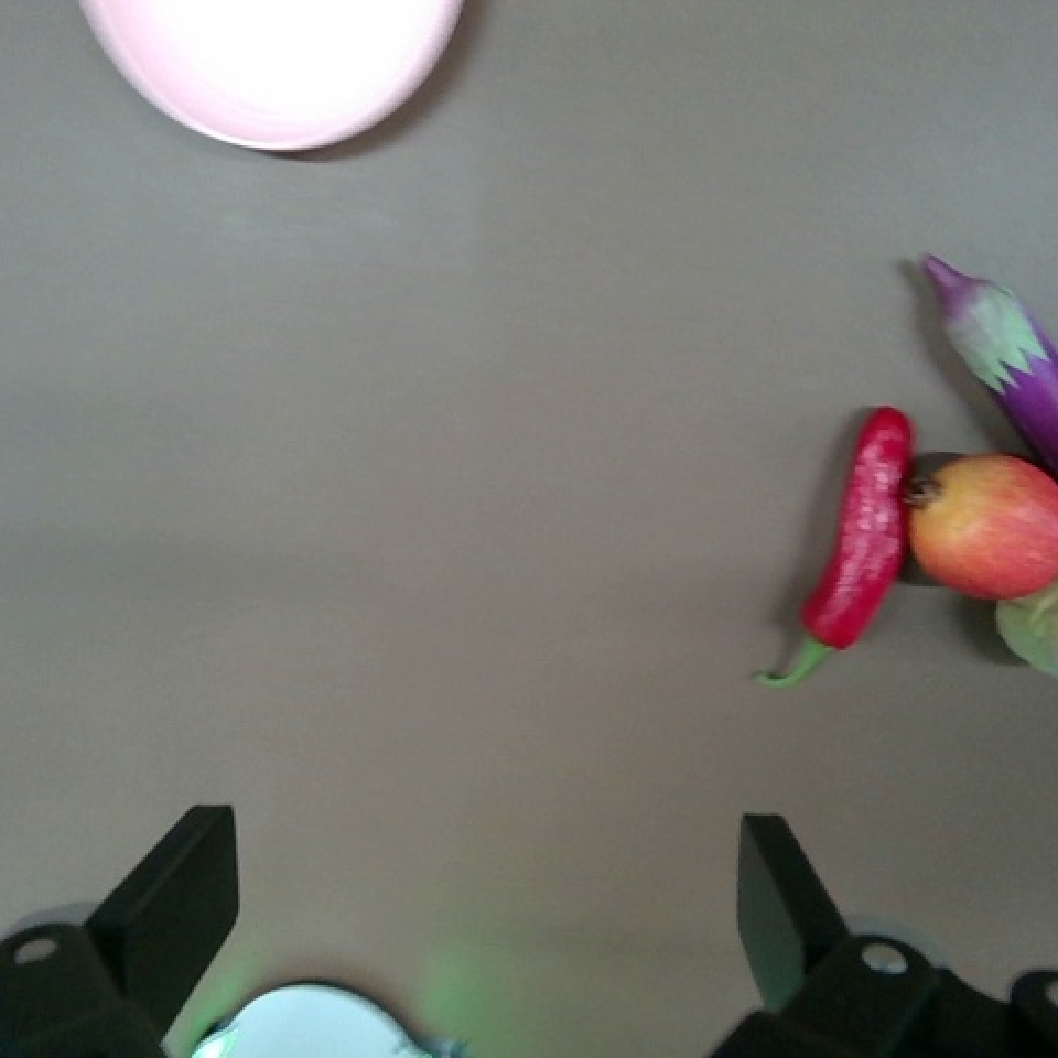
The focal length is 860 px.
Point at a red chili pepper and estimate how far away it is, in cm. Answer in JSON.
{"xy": [871, 549], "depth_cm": 45.9}
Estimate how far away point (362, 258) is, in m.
0.473
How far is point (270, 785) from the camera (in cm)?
57.8
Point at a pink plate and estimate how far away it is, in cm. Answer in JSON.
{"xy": [267, 76], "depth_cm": 44.3}
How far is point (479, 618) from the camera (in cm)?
52.8
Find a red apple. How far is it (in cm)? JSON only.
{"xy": [992, 527], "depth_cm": 42.0}
